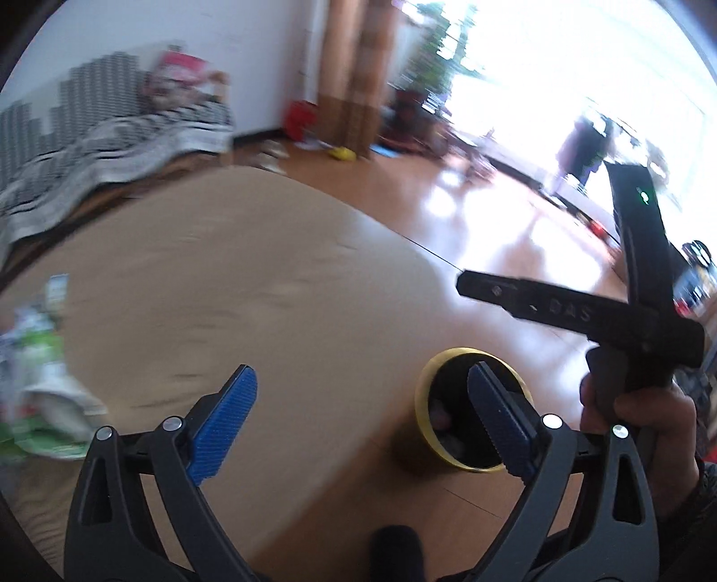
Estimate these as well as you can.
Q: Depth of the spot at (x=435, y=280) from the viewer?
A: ~34.2 centimetres
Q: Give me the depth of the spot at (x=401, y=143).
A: ~215.0 centimetres
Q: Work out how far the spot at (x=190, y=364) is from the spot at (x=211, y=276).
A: ~11.3 centimetres
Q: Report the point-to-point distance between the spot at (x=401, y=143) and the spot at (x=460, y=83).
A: ~117.3 centimetres
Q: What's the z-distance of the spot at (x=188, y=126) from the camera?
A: ~79.9 centimetres
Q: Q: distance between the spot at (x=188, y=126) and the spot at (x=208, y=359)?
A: ~108.2 centimetres
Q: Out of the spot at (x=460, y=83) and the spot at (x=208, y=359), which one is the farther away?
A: The spot at (x=460, y=83)
